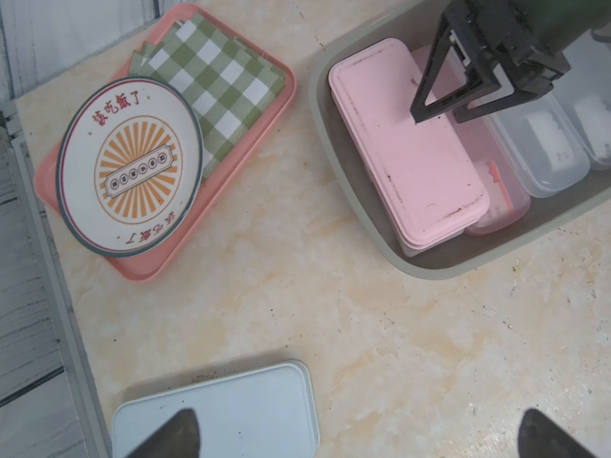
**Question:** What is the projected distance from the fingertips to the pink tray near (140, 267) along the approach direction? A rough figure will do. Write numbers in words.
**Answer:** twenty-six centimetres

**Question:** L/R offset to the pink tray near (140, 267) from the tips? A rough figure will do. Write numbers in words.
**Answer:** left twenty-four centimetres

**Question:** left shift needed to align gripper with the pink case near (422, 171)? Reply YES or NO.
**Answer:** NO

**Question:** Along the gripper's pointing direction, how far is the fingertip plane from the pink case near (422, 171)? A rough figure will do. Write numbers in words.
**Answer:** twenty-four centimetres

